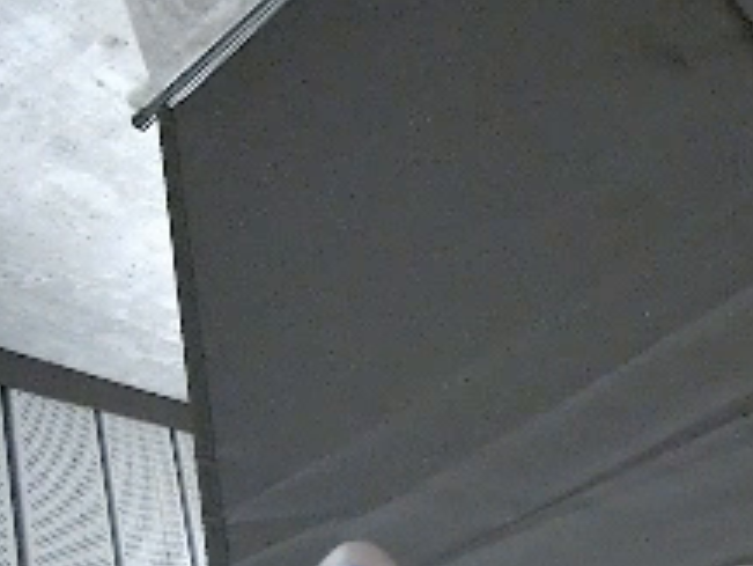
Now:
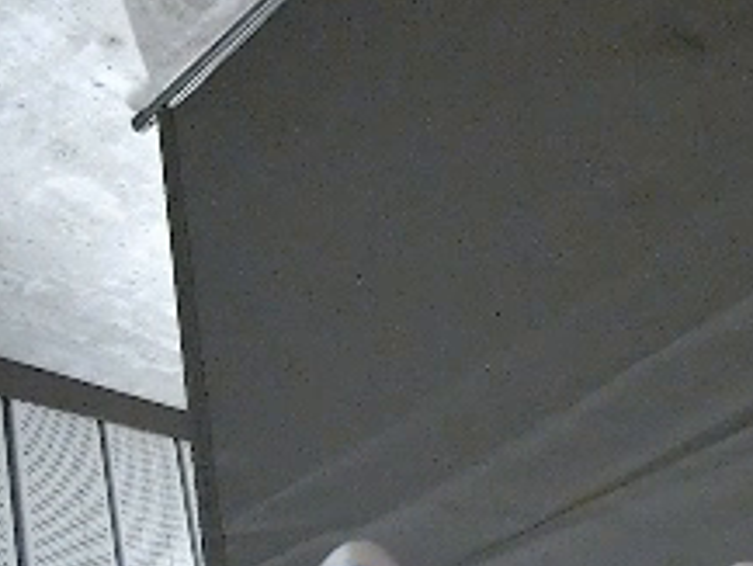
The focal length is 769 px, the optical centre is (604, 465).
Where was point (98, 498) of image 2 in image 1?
[95, 486]
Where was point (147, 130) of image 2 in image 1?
[147, 128]
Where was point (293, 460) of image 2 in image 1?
[293, 452]
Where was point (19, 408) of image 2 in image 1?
[17, 397]
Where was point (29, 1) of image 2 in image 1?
[34, 4]
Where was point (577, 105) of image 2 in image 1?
[567, 116]
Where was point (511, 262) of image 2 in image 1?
[503, 265]
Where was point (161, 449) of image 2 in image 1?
[157, 438]
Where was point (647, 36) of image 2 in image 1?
[633, 51]
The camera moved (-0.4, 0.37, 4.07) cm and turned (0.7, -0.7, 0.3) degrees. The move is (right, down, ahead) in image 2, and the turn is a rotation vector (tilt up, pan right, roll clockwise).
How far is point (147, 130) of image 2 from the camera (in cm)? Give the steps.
Match in image 1: (147, 128)
Lens distortion: small, but non-square pixels can throw off triangulation
Depth: about 117.1 cm
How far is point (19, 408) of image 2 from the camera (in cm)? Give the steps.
Match in image 1: (17, 397)
Lens distortion: small
Corrected for the turn = (17, 397) rotated by (-0.7, 0.7, -0.3) degrees = (32, 410)
Parallax in x = 32 - 19 = 13 px
Pixels from centre = 32 - 604 = -572 px
Depth = (focal length * move right - pixels from centre * move ahead) / parallax = (769 * (-0.4) - (-572) * 4.07) / 13 = (-307.6 - (-2328.04)) / 13 = 2020.44 / 13 = 155.4 cm
